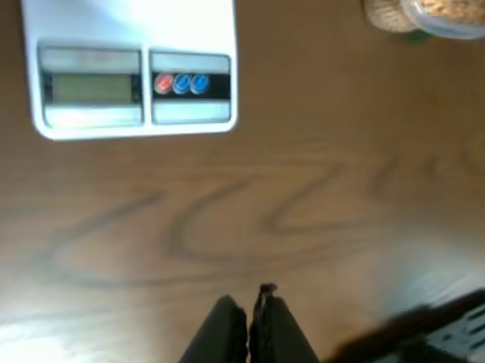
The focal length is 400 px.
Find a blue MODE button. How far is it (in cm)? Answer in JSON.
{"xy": [202, 79], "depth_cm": 31.6}
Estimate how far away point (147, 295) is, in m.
0.319
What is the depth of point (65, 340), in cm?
29.0
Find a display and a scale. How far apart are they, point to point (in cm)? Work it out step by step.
Display: at (75, 87), depth ≈ 27.0 cm
Scale: at (131, 37), depth ≈ 28.4 cm
Gap across the image ≈ 5.1 cm
Depth gap = 28.4 − 27.0 = 1.4 cm
Straight-line distance = √(gap across the image² + depth gap²) = √(5.1² + 1.4²) = 5.3 cm
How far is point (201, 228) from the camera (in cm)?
34.1
